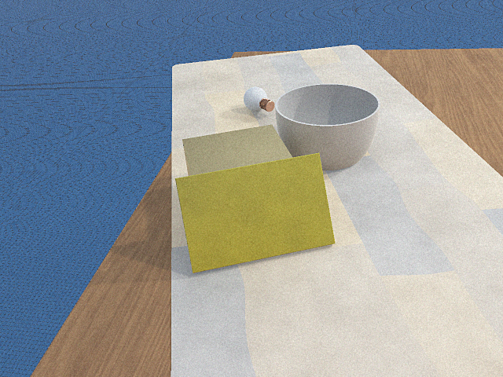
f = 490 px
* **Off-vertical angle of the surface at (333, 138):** 3°
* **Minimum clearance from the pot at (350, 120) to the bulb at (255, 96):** 57 mm
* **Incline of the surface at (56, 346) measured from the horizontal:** 0°
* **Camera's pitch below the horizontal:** 33°
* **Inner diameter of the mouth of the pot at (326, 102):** 100 mm
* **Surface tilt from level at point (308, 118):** 73°
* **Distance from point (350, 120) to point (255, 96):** 127 mm
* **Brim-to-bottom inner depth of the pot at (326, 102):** 52 mm
